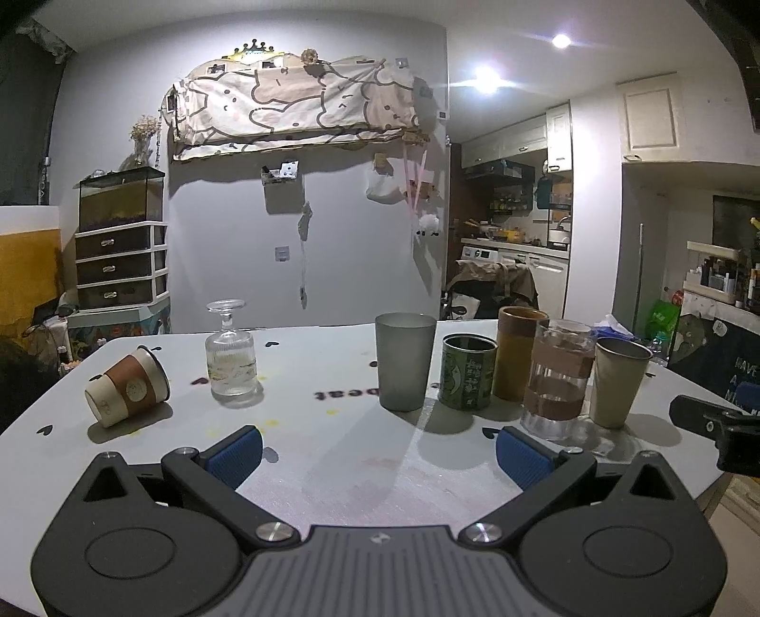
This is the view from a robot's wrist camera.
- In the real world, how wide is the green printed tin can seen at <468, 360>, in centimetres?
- 6.7 centimetres
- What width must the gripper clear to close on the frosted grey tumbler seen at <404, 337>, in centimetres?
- 6.5 centimetres
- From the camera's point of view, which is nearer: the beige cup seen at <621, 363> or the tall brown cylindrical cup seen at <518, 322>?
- The beige cup
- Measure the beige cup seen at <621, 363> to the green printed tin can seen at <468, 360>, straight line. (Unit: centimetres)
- 19.5 centimetres
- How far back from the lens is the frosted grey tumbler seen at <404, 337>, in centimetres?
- 40.5 centimetres
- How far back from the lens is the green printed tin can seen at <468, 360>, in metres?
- 0.425 metres
